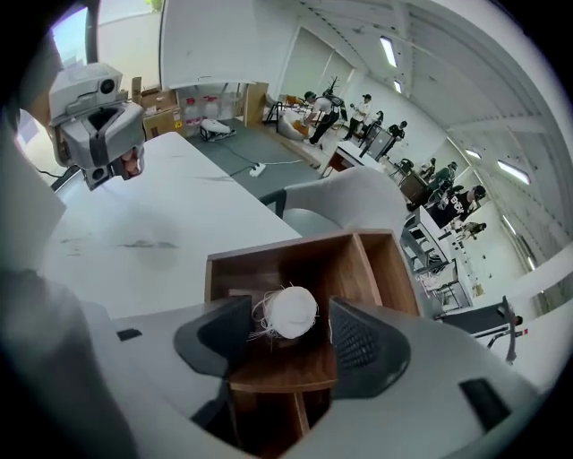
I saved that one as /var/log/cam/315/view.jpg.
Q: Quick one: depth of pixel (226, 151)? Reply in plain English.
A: Around 5 feet.
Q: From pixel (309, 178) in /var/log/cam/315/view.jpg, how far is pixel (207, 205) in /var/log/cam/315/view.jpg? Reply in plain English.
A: roughly 5 feet
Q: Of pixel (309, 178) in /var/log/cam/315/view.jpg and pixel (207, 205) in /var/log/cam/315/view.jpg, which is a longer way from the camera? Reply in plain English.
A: Pixel (309, 178) in /var/log/cam/315/view.jpg is the more distant one.
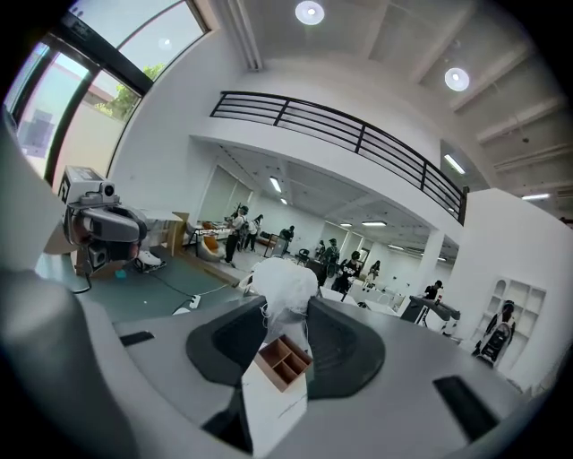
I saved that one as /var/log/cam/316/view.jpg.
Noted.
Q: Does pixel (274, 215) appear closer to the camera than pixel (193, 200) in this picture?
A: No.
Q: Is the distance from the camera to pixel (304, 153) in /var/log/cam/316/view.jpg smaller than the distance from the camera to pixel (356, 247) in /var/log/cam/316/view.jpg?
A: Yes.
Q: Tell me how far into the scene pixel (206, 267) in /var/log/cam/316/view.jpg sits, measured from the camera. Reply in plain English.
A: About 9 feet.
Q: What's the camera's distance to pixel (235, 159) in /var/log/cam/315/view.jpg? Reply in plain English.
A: Depth: 5 feet.
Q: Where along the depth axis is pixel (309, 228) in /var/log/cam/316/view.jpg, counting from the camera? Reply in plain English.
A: I'd say 18 feet.
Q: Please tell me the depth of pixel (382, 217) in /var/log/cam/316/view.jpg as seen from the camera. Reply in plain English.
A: The depth is 12 feet.
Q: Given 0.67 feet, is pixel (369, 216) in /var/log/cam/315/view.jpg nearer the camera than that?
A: No.
